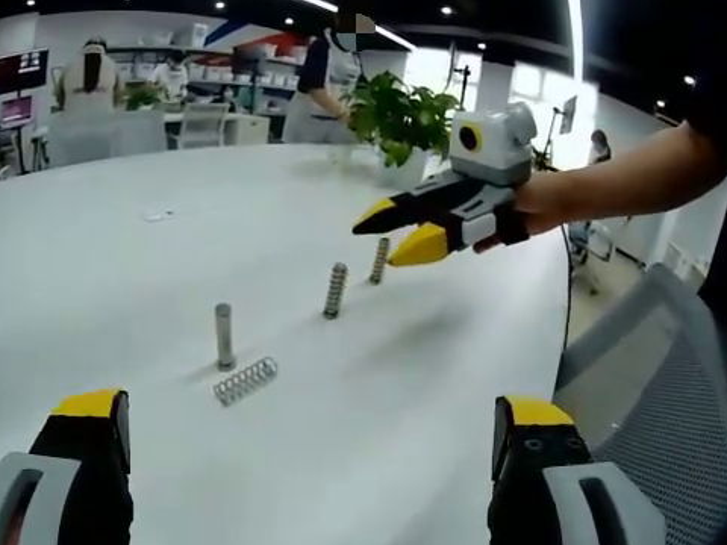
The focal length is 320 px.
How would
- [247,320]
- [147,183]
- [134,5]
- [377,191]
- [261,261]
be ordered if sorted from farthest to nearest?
[134,5], [377,191], [147,183], [261,261], [247,320]

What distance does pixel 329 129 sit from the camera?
4.866 ft

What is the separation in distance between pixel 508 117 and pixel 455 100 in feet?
2.295

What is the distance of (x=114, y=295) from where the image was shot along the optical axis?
0.839ft

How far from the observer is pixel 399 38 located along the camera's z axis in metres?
4.594

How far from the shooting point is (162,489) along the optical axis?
12.6 centimetres

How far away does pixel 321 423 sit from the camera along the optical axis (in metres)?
0.206

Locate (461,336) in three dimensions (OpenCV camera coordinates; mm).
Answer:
(105, 69, 327)

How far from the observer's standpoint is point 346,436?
200mm

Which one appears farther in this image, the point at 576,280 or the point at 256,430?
the point at 576,280

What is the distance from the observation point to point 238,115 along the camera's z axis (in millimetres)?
2630

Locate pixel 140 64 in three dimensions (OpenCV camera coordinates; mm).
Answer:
(-3028, -2890, 2920)

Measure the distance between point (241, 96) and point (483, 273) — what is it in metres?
4.127

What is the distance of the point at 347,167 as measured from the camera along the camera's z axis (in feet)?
3.348

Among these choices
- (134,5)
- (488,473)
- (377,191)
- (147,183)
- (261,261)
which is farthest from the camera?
(134,5)

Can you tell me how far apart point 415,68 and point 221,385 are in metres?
6.063

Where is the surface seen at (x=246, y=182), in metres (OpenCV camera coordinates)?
(-0.268, -0.207, 0.680)

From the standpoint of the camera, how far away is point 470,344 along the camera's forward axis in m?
0.318

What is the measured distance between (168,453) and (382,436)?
0.143 meters

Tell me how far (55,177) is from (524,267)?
1.133 meters

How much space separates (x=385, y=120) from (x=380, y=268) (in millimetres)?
602

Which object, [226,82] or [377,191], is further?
[226,82]

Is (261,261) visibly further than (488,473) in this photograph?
Yes
